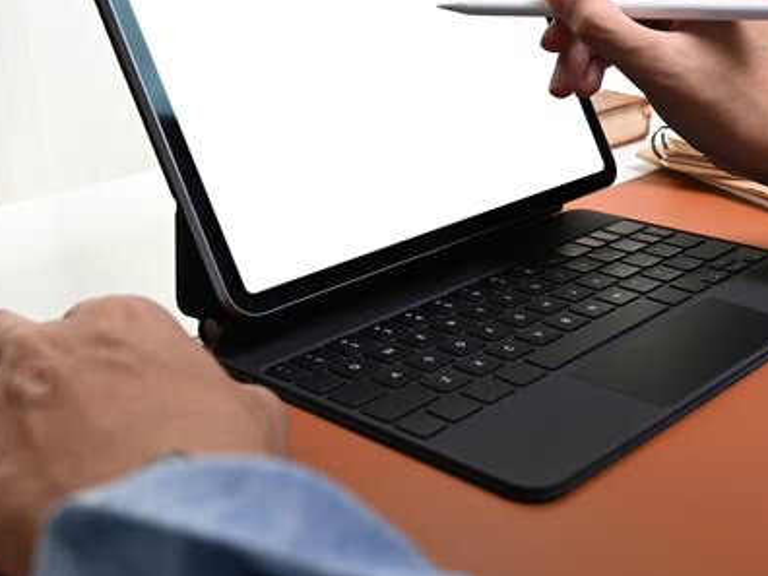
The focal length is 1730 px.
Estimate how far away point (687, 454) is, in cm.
61.9
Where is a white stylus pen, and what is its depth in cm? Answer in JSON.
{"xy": [648, 8], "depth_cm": 74.5}
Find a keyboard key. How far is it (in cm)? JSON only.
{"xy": [594, 334], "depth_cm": 69.4}
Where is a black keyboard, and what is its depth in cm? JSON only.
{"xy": [511, 324], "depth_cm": 70.6}
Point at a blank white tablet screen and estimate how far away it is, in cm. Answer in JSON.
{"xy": [346, 66], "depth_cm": 76.0}
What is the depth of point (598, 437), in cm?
62.1
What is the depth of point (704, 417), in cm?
64.3
